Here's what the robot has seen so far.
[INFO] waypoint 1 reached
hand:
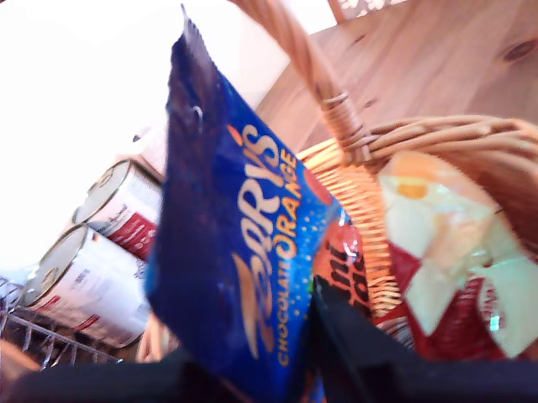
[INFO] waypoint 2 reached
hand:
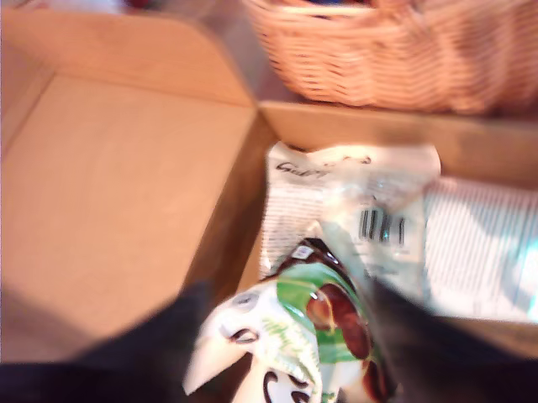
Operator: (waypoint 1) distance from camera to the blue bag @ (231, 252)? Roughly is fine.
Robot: approx. 85 millimeters
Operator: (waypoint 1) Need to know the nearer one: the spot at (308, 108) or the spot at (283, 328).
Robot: the spot at (283, 328)
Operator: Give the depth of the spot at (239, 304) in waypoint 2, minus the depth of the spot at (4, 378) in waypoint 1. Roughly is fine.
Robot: -139 millimeters
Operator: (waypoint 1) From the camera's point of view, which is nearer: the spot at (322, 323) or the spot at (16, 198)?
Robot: the spot at (322, 323)
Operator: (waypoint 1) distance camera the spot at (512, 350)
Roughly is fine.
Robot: approx. 125 millimeters
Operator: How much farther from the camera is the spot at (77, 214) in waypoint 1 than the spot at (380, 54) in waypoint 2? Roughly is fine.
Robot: 252 millimeters
